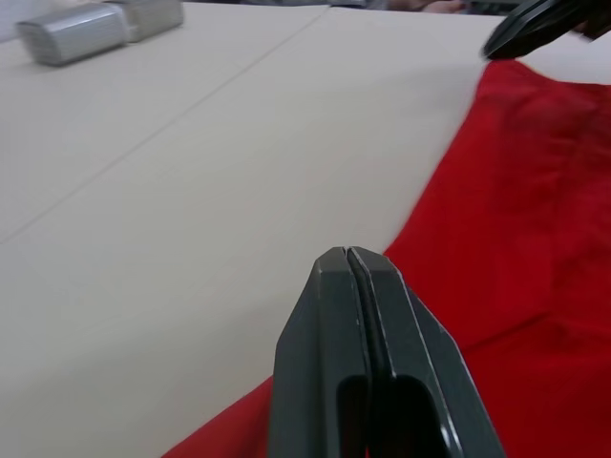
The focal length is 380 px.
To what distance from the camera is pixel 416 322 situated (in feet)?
0.213

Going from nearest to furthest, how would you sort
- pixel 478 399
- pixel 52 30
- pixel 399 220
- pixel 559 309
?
pixel 478 399
pixel 559 309
pixel 399 220
pixel 52 30

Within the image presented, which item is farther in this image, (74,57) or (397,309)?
(74,57)

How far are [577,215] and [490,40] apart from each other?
17.1 cm

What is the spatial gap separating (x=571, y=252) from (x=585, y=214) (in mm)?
37

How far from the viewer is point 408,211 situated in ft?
0.774

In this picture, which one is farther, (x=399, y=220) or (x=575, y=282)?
(x=399, y=220)

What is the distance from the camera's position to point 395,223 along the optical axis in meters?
0.227

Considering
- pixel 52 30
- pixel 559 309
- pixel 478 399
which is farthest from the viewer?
pixel 52 30

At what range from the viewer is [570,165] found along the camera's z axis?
9.48 inches

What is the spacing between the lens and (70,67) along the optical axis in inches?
18.12

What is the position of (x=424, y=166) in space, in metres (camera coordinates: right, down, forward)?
(0.087, -0.046, 0.276)

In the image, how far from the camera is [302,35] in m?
0.529

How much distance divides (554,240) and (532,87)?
8.17 inches

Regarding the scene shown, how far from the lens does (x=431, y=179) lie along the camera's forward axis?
0.808ft

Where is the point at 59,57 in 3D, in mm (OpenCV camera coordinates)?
(-287, -200, 433)

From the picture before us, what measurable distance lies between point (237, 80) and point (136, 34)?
7.57 inches

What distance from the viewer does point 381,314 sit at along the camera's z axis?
64mm

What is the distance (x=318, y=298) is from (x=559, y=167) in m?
0.235

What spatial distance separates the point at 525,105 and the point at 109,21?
0.470 m

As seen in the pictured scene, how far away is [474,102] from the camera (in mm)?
317

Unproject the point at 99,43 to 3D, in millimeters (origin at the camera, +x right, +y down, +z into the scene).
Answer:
(-253, -228, 455)

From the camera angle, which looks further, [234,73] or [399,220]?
[234,73]
